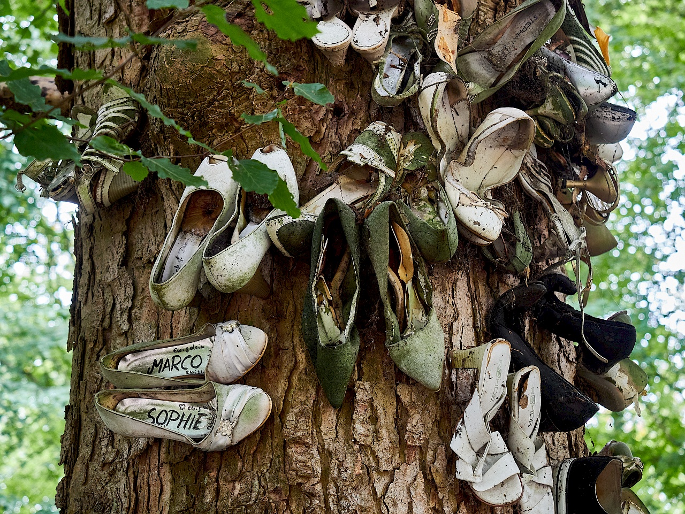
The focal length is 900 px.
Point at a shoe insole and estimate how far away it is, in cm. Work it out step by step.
Position in the image: (172, 415)
Opposite edges: (115, 406), (214, 421)
Apparent size = sqrt((214 - 115)^2 + (421 - 406)^2) = 100 px
True size: about 12.6 cm
Depth = focal length * true size / apparent size = 900 * 12.6 / 100 = 113.4 cm
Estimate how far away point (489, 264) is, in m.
1.313
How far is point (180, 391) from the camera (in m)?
1.142
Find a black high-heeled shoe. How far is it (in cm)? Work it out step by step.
Position in the image: (523, 354)
Opposite edges: (505, 293), (573, 428)
Apparent size = sqrt((573 - 505)^2 + (428 - 293)^2) = 151 px
True size: about 20.9 cm
Depth = focal length * true size / apparent size = 900 * 20.9 / 151 = 124.6 cm
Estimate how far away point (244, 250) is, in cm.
114.8
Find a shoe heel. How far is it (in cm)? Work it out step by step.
Position in the image: (474, 354)
Opposite edges: (452, 364), (508, 340)
Apparent size = sqrt((508 - 452)^2 + (364 - 340)^2) = 61 px
True size: about 7.9 cm
Depth = focal length * true size / apparent size = 900 * 7.9 / 61 = 116.6 cm
